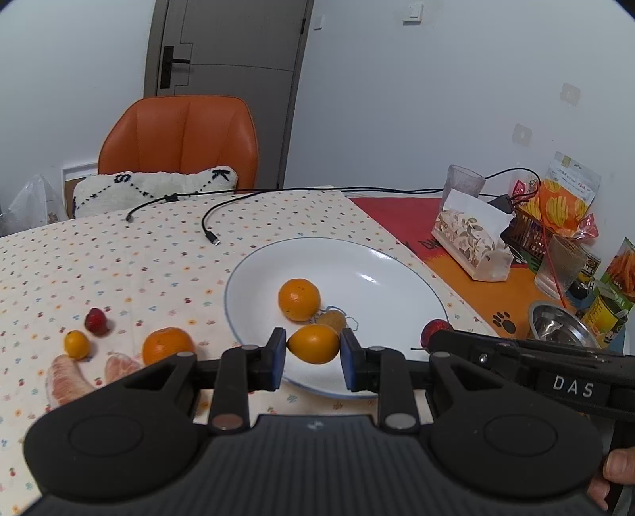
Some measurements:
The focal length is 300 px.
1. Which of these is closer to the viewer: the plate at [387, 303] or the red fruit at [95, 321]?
The red fruit is the nearer one.
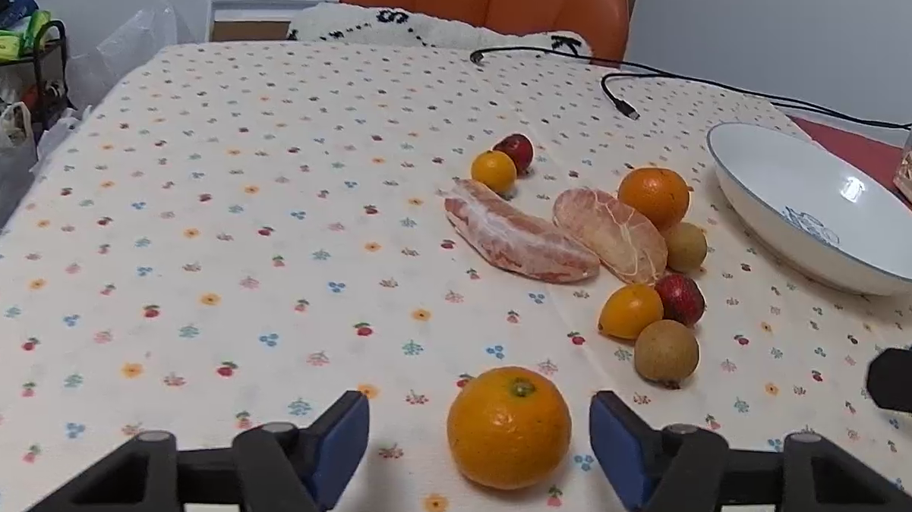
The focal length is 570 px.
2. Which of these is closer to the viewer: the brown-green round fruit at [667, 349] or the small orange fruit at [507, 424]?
The small orange fruit is the nearer one.
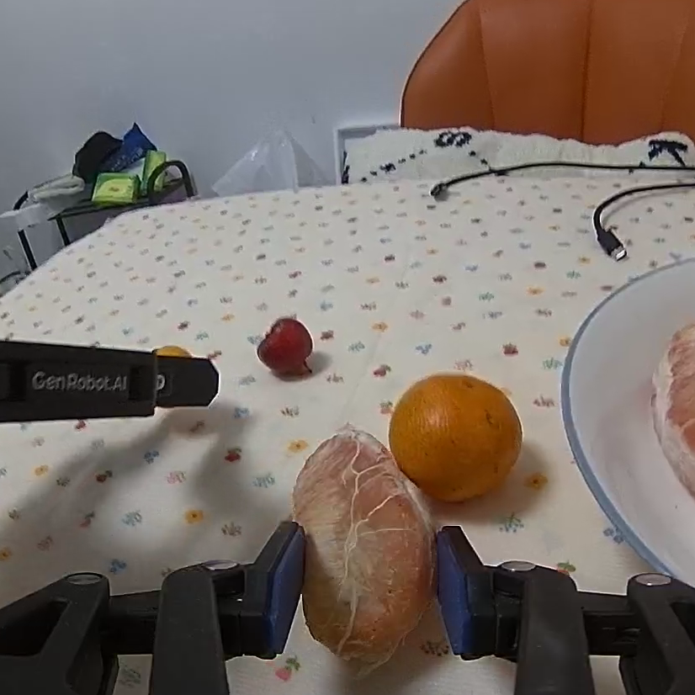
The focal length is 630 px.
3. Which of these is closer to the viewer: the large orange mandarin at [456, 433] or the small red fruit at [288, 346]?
The large orange mandarin is the nearer one.
